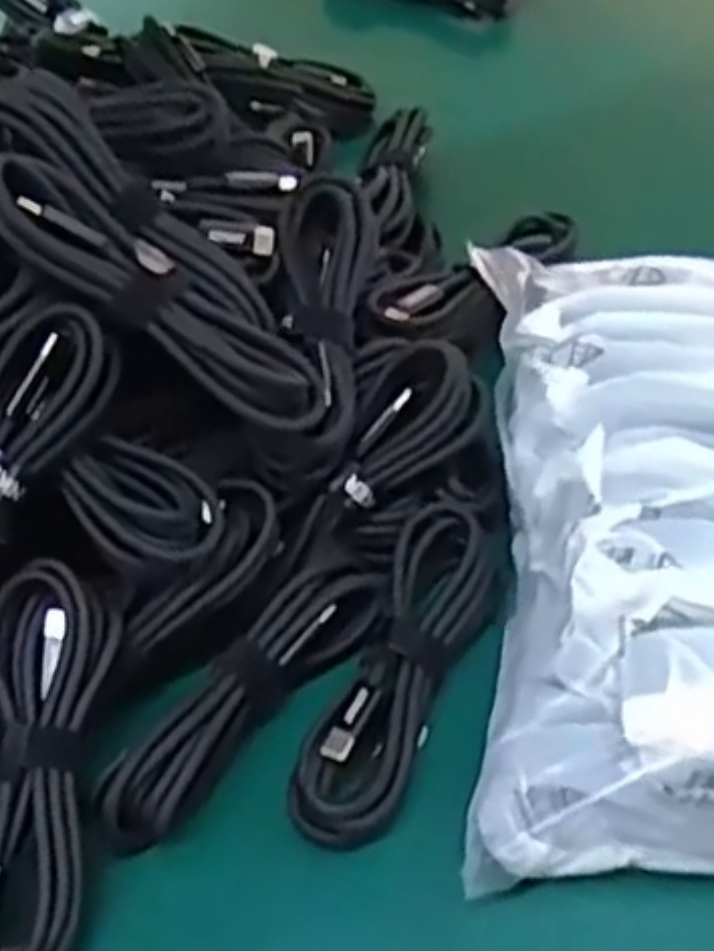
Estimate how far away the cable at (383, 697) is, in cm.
35.7
